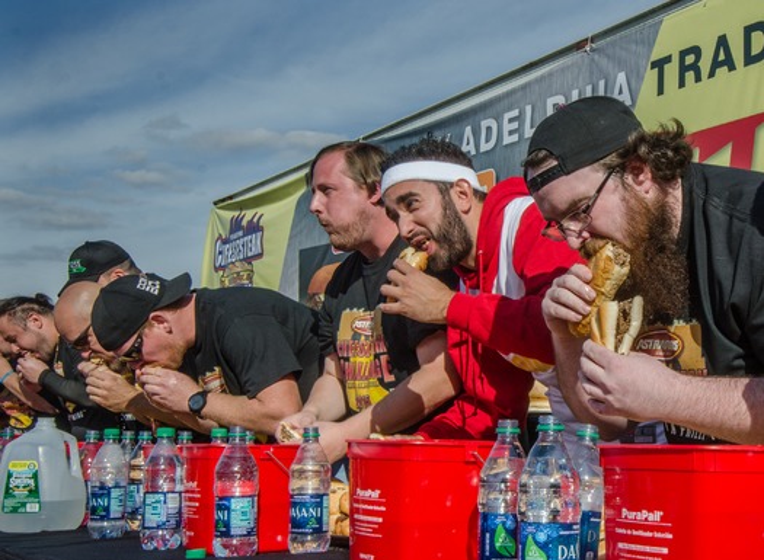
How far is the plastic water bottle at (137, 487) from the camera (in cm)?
275.0
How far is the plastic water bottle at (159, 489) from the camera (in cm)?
227.7
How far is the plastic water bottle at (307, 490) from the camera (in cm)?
204.3
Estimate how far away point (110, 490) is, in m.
2.656
